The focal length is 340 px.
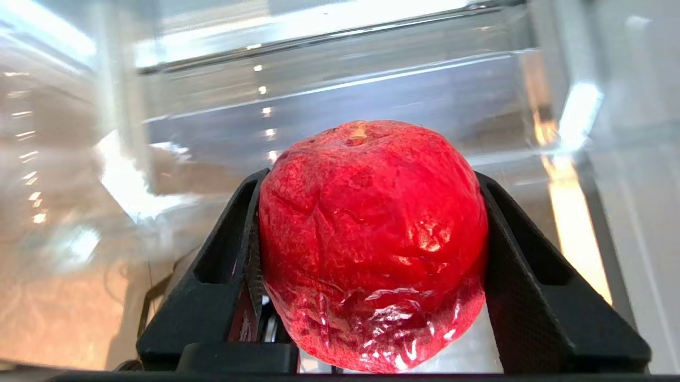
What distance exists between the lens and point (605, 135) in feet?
1.014

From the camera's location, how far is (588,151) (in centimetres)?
33.7

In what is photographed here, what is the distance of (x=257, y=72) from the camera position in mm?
430
